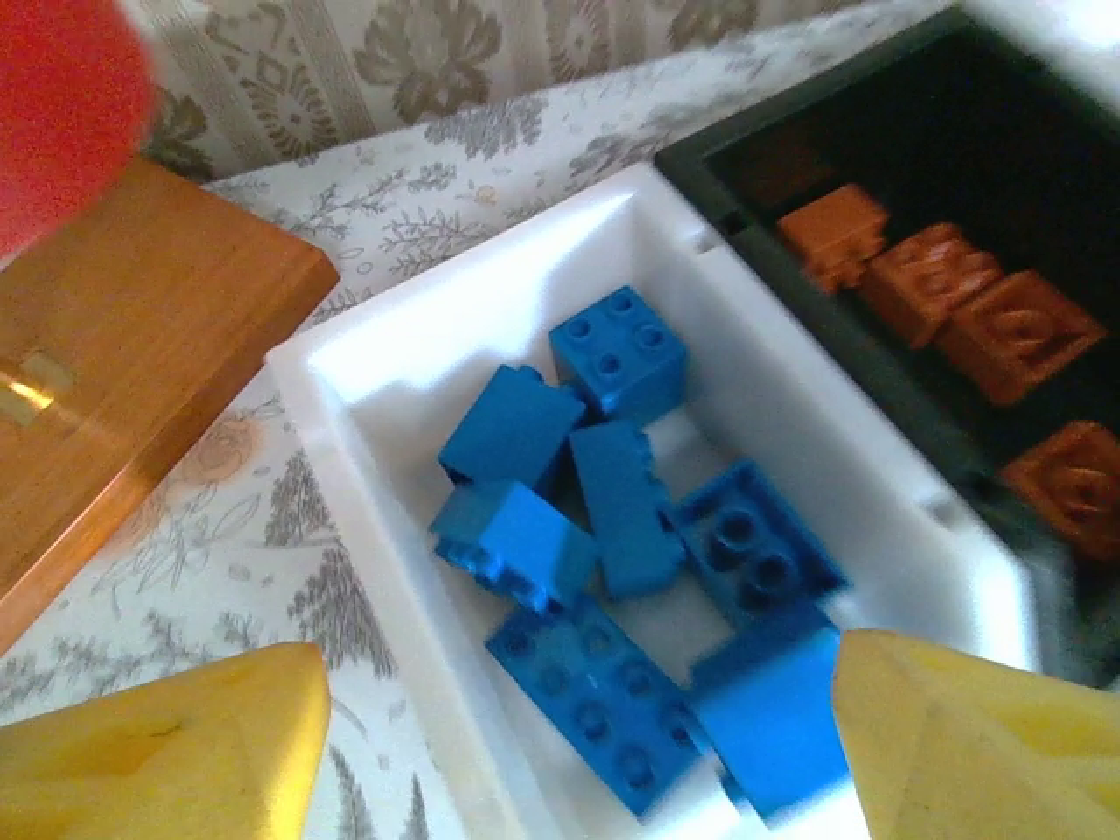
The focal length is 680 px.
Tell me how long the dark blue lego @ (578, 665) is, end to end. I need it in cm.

6.1

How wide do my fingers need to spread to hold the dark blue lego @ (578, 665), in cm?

3.0

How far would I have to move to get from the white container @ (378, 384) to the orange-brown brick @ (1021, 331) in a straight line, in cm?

21.0

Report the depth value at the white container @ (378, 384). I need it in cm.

19.7

